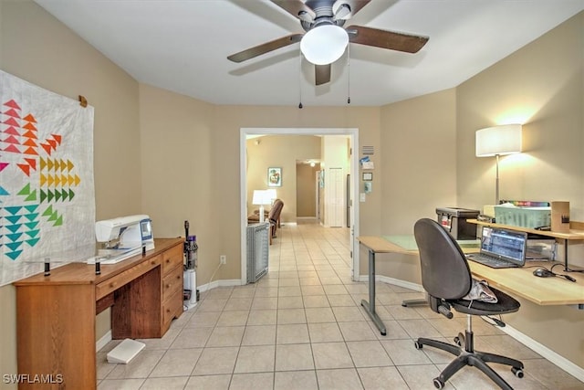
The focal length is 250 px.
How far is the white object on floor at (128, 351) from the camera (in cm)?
198.6
